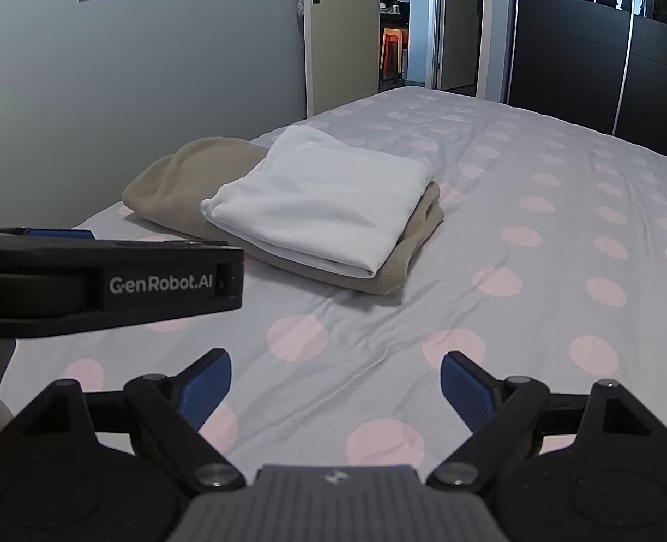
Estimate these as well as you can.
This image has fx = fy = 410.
distance from camera to pixel (546, 399)?
Answer:
8 cm
Camera distance of pixel (566, 119)?
Answer:
204 cm
From the viewpoint of this shot, is pixel (608, 303) under 80 cm away?
Answer:
yes
Camera-to-pixel (556, 32) range?
Answer:
180 cm
